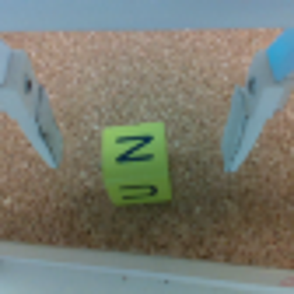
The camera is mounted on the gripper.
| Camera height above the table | 20 cm. |
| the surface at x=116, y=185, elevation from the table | 3 cm. |
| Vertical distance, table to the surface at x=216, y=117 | 0 cm. |
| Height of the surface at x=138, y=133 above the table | 3 cm. |
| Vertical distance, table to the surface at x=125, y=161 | 3 cm. |
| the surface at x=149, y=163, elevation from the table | 3 cm. |
